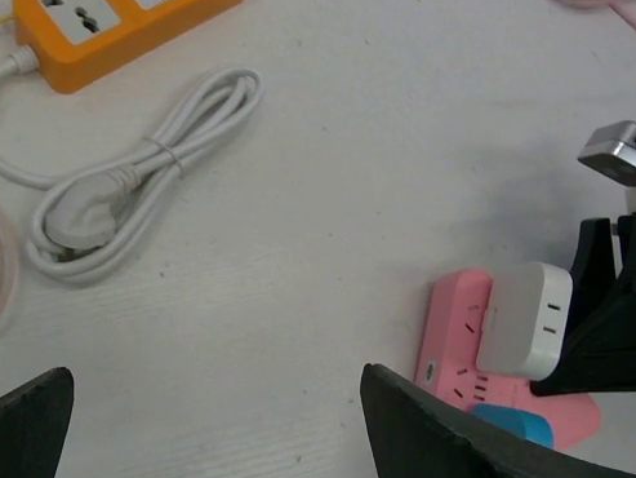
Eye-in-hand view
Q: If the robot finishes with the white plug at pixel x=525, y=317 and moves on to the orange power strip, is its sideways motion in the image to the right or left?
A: Left
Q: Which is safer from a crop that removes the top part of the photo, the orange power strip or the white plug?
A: The white plug
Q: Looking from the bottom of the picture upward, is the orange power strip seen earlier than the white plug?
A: No
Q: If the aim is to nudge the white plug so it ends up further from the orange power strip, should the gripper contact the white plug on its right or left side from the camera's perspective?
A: Left
